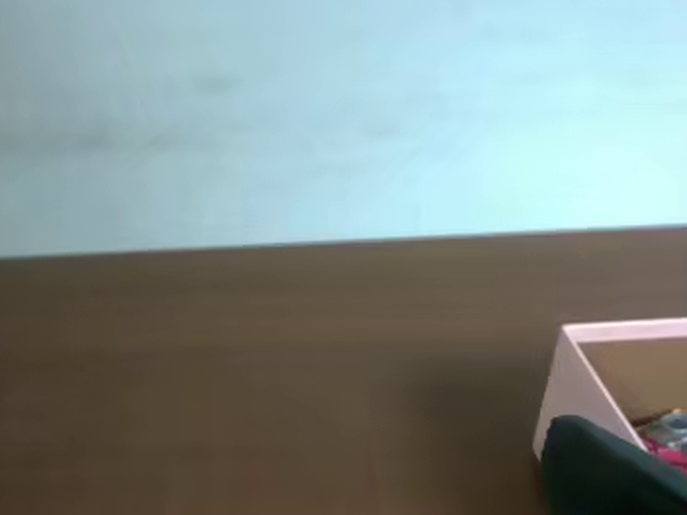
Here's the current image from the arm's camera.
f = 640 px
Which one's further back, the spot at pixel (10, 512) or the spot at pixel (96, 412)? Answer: spot at pixel (96, 412)
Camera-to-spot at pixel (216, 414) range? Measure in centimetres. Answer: 45.0
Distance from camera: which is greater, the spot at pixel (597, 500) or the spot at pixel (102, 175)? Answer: spot at pixel (102, 175)
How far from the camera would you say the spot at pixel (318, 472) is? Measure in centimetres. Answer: 41.3
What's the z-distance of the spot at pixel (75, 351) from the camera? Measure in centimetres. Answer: 49.7
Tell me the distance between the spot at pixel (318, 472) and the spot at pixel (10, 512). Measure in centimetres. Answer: 19.4
